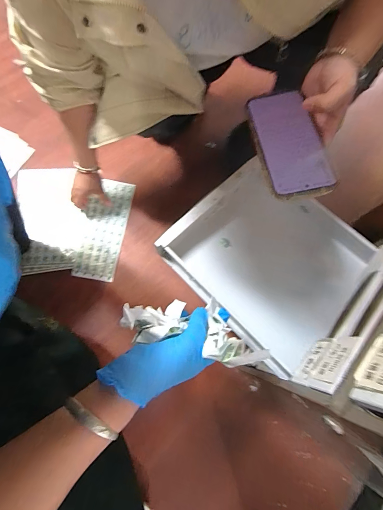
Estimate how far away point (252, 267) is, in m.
0.46
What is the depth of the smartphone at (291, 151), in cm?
34.5
